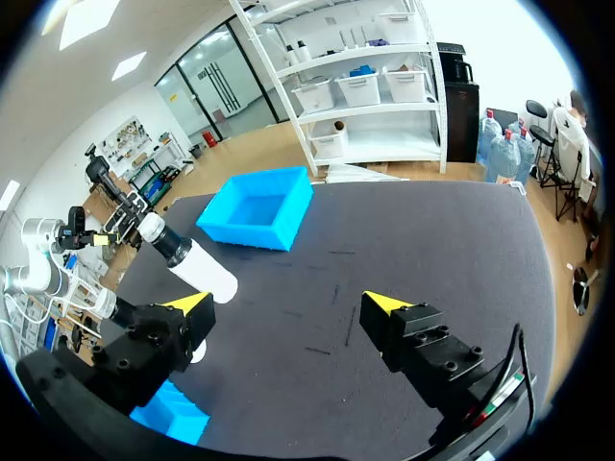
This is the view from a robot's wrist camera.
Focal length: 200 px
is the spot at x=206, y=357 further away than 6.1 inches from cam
Yes.
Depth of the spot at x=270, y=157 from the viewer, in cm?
252.6
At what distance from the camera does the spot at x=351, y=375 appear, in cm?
19.7
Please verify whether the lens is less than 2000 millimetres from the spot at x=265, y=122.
No.
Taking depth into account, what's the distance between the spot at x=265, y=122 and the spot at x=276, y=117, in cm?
29.0
